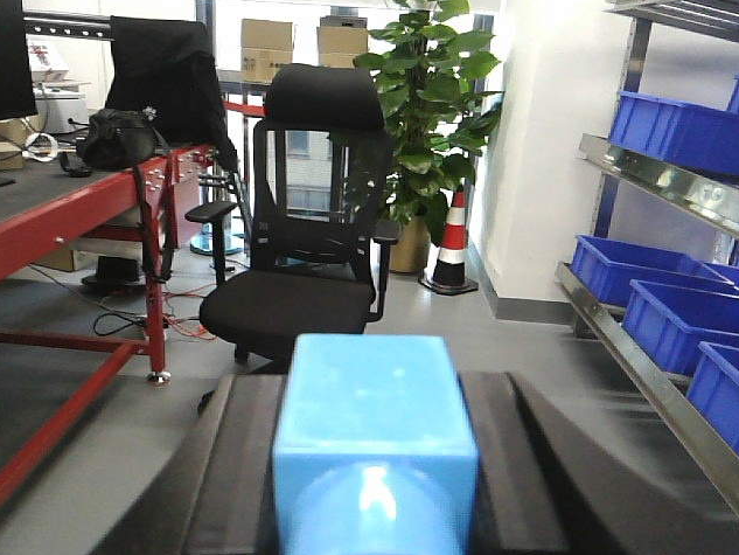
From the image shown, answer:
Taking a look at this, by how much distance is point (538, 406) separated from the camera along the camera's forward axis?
0.316 feet

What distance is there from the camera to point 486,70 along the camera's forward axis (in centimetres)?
272.2

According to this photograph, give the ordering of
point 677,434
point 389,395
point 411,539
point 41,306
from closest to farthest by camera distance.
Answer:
point 411,539
point 389,395
point 677,434
point 41,306

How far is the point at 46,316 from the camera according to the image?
239.9 centimetres

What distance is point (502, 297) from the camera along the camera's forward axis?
8.331ft

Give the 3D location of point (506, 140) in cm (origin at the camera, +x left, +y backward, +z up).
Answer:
(-61.5, -259.8, 61.7)

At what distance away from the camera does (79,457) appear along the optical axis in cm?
167.4

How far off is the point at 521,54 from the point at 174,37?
55.61 inches

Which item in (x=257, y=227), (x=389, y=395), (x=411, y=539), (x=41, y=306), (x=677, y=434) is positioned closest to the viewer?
(x=411, y=539)

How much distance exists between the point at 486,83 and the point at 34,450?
256.6 centimetres

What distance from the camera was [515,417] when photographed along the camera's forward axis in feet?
0.308

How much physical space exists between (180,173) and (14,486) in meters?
1.056

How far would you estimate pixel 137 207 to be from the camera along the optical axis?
1.849 meters

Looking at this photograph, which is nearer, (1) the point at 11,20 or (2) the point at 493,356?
(1) the point at 11,20

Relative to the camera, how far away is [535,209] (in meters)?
2.384

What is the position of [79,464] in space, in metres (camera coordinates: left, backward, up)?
(0.810, -1.649, -0.523)

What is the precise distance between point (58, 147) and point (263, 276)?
2.481ft

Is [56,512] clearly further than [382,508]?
Yes

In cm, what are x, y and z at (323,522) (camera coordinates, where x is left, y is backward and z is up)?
(0.6, -7.4, -3.1)

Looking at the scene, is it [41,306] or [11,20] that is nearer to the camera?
[11,20]

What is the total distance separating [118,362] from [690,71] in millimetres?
2272

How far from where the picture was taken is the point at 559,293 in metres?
2.508

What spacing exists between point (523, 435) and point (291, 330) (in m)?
1.547
